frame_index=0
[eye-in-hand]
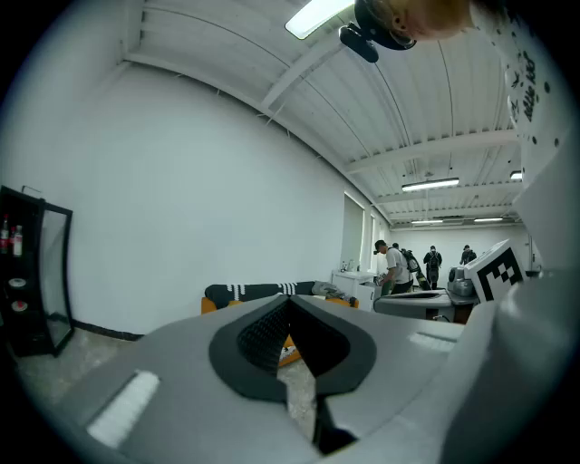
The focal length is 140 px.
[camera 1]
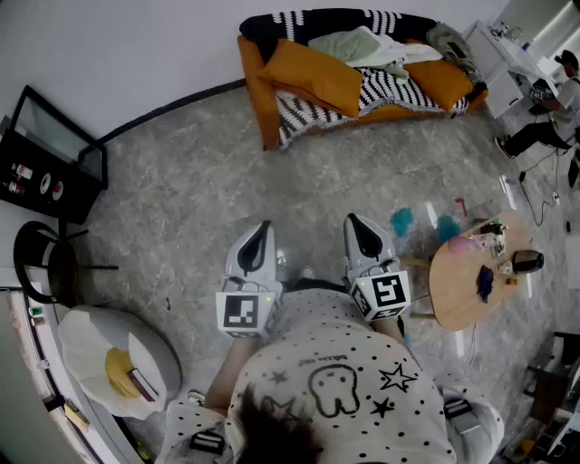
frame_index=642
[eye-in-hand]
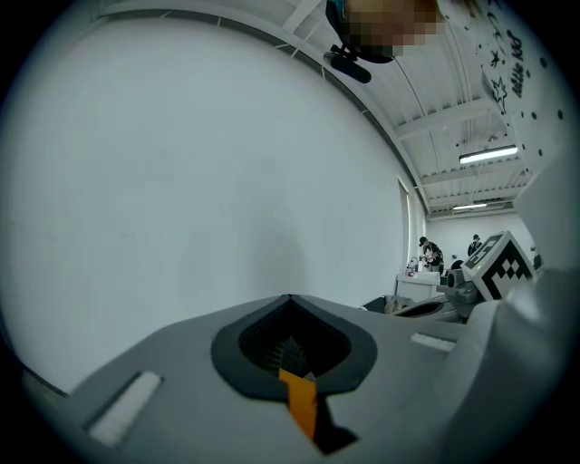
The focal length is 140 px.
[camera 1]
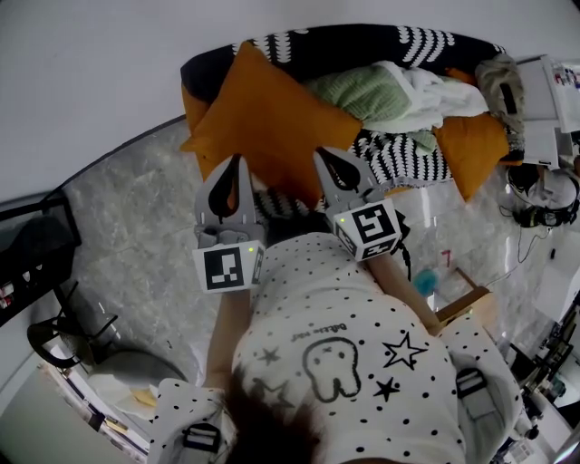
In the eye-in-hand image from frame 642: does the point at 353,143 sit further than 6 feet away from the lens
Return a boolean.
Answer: False
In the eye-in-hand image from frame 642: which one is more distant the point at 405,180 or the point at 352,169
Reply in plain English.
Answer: Of the point at 405,180 and the point at 352,169, the one sitting further away is the point at 405,180.
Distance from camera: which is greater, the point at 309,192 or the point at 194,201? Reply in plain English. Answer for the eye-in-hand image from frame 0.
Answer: Of the point at 309,192 and the point at 194,201, the one farther from the camera is the point at 309,192.
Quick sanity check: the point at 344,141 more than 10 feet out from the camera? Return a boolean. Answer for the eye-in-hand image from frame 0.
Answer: False
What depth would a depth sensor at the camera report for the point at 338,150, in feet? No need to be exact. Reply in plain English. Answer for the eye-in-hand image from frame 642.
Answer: The range from the camera to the point at 338,150 is 3 feet.
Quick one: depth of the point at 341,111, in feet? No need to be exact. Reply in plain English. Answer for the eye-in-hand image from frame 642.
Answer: The camera depth at the point at 341,111 is 3 feet.
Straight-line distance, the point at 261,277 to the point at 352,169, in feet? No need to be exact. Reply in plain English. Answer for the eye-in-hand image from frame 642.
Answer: The direct distance between the point at 261,277 and the point at 352,169 works out to 3 feet.
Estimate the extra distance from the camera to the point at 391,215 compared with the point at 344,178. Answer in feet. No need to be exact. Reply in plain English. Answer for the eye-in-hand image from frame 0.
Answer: Compared with the point at 344,178, the point at 391,215 is farther from the lens by 6 feet.
